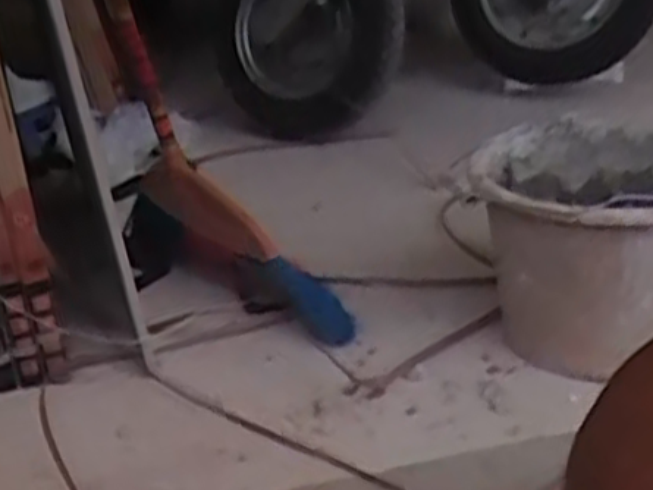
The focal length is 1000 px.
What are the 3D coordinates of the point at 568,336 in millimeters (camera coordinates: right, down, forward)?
(238, 90, 986)

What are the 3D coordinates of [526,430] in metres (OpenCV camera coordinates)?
(0.184, 0.172, 0.924)

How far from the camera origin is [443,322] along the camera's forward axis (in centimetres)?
110.3

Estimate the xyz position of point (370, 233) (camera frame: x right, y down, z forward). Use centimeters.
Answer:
(6.7, -1.7, 153.3)

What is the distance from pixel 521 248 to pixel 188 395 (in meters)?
0.365

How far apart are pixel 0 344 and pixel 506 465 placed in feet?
1.613

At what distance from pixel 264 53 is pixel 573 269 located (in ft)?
2.802

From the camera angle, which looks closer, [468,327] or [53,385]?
[53,385]

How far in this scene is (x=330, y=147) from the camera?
169.9 centimetres

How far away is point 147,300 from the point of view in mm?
1192

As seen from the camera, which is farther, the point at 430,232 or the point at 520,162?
the point at 430,232

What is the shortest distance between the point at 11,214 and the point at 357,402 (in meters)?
0.372

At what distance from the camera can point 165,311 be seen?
1163 mm

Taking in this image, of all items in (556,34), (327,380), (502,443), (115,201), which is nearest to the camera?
(502,443)

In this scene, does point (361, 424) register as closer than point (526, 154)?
Yes

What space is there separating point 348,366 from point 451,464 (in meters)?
0.196

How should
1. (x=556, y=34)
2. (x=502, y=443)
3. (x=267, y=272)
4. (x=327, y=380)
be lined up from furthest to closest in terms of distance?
(x=556, y=34)
(x=267, y=272)
(x=327, y=380)
(x=502, y=443)

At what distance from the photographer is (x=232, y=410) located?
3.265 ft

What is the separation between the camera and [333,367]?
1035mm

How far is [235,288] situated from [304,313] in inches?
4.12

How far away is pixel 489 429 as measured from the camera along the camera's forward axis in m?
0.926

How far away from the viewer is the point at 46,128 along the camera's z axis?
1.674 metres

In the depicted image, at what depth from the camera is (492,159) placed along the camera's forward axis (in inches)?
41.82
